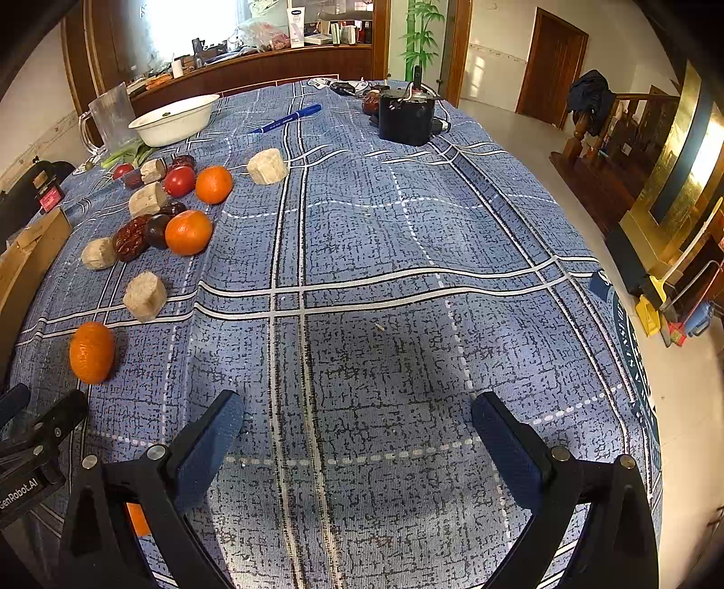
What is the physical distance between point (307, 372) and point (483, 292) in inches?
3.85

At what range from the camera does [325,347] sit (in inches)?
4.99

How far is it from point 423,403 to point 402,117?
251mm

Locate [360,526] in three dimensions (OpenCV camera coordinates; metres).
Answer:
(0.001, 0.082, 0.083)

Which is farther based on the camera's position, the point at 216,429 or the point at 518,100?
the point at 518,100

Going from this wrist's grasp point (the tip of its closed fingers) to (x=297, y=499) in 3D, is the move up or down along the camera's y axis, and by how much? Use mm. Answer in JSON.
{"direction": "down", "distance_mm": 37}

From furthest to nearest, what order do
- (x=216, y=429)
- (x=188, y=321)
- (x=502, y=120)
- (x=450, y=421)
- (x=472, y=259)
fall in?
(x=502, y=120)
(x=472, y=259)
(x=188, y=321)
(x=450, y=421)
(x=216, y=429)

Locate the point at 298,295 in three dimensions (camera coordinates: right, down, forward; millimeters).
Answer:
(-31, -9, 143)

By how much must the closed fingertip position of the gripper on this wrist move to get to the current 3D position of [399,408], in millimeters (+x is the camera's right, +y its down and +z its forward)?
(16, 3, -19)

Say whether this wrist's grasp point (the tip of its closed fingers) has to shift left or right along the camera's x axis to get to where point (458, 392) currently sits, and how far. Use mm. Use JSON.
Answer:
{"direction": "right", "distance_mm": 43}

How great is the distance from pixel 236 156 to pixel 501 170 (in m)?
0.263

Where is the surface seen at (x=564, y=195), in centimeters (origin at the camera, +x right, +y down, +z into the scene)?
(166.1, -93.7, 162.9)

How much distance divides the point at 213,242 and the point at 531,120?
4760 millimetres

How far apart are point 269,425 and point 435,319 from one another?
0.090 meters

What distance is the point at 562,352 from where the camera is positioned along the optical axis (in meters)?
0.109

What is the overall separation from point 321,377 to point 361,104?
0.369m

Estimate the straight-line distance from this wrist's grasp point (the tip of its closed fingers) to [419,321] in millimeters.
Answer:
43

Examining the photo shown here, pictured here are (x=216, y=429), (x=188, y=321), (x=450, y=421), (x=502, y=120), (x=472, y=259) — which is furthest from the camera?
(x=502, y=120)

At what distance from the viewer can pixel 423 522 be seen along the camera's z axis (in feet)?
0.272

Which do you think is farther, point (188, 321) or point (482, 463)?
point (188, 321)

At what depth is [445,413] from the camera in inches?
4.25

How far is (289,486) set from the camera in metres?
0.092

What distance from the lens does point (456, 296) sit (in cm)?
13.3

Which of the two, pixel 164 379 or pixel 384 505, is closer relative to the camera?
pixel 384 505

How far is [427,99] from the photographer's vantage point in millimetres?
209

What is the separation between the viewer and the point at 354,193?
0.631 ft

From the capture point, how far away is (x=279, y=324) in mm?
134
